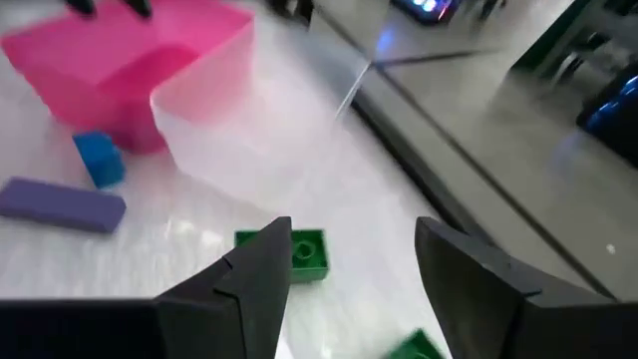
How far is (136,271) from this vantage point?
21.9cm

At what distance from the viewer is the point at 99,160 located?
234mm

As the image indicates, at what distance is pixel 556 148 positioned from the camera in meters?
2.059

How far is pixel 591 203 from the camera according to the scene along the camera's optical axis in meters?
1.768

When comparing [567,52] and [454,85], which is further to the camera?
[567,52]

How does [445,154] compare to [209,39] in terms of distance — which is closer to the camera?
[209,39]

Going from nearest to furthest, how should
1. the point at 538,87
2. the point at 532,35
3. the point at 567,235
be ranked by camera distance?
the point at 567,235
the point at 538,87
the point at 532,35

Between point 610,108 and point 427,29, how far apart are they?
1479mm

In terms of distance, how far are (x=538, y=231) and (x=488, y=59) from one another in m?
1.745

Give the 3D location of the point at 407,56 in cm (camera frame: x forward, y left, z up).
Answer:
(243.2, -66.5, 92.5)

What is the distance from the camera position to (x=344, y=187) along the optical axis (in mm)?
304

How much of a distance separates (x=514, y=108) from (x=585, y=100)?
0.842 meters

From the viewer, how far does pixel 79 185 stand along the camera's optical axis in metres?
0.250

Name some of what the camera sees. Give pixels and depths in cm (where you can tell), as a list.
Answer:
- clear tray [249,119]
- green brick [303,252]: 23.3 cm

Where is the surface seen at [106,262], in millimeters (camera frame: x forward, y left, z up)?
(218, 145, -57)

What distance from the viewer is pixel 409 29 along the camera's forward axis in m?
2.762

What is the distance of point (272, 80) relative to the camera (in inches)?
15.07

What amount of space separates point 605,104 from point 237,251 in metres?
2.870
